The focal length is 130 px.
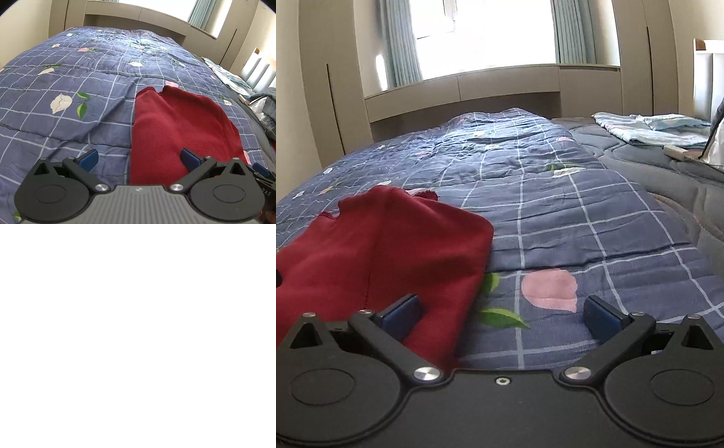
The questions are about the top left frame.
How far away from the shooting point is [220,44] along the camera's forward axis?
1421 mm

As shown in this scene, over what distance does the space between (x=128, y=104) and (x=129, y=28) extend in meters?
1.695

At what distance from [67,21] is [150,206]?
6.397ft

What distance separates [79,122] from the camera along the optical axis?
19.0 cm

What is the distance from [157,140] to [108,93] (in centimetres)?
15.9

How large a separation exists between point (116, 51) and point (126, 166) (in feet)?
1.545

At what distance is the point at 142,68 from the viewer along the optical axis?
0.390 metres

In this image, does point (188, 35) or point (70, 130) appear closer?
point (70, 130)

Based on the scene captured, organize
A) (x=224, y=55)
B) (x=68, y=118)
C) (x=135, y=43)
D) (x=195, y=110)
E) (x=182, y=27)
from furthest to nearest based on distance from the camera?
1. (x=224, y=55)
2. (x=182, y=27)
3. (x=135, y=43)
4. (x=195, y=110)
5. (x=68, y=118)

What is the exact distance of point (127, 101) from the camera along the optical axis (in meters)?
0.260

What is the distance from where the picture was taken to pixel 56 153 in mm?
146

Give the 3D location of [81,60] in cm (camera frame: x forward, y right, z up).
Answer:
(34.4, -18.5, 18.8)

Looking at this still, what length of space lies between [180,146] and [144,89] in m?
0.132

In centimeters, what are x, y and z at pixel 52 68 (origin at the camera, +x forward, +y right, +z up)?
(27.8, -24.4, 14.4)

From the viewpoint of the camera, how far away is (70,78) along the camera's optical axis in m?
0.266

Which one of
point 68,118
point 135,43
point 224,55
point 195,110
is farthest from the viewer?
point 224,55

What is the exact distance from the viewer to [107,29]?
2.802 feet

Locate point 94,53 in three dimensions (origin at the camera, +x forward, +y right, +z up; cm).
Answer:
(40.8, -16.6, 24.5)

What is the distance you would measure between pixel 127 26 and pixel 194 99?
68.18 inches

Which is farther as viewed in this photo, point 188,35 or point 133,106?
point 188,35

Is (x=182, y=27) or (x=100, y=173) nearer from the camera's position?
(x=100, y=173)

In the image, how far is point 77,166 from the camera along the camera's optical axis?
0.079 meters

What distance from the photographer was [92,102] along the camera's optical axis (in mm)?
228
